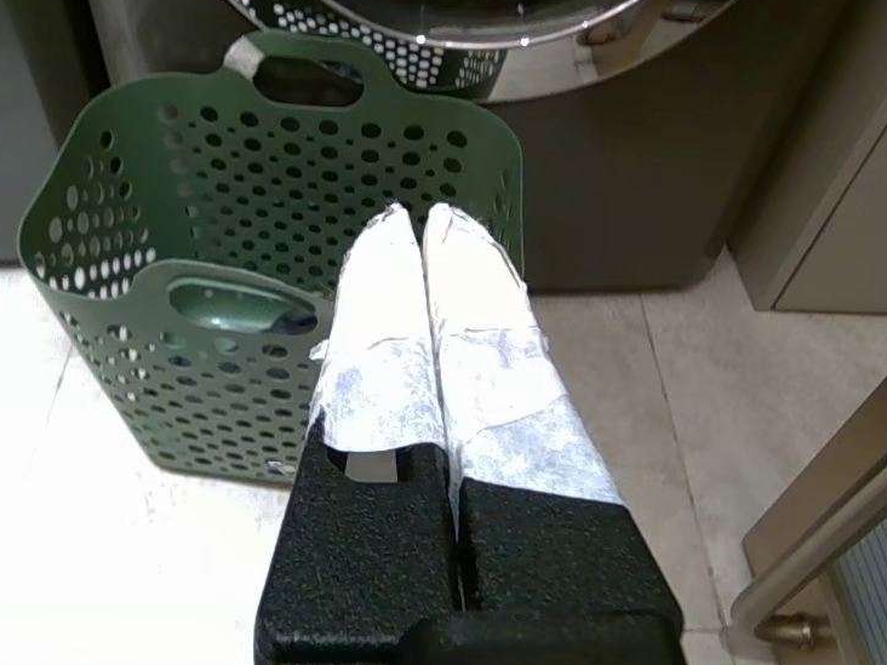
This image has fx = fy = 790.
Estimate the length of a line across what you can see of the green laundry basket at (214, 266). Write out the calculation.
Actual size ≈ 35.2 cm
Edges: (98, 377), (403, 89)
Size in pixels = √((403 − 98)² + (377 − 89)²) = 419 px
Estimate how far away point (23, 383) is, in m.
0.847
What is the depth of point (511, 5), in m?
0.639
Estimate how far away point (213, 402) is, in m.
0.630
